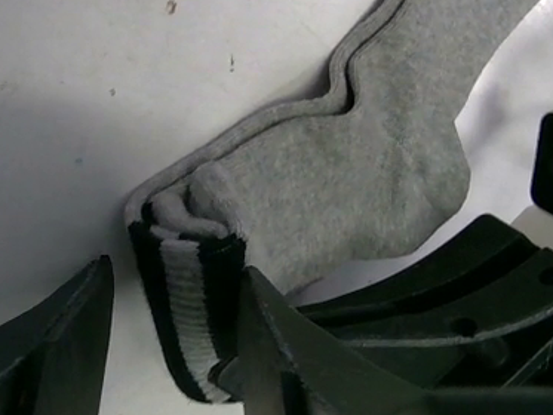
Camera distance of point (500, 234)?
roughly 8.7 inches
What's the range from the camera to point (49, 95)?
roughly 4.5 inches
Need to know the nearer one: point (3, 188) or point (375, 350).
point (3, 188)
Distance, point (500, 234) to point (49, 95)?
roughly 6.7 inches
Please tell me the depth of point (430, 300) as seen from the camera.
roughly 8.2 inches
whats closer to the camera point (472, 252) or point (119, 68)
point (119, 68)
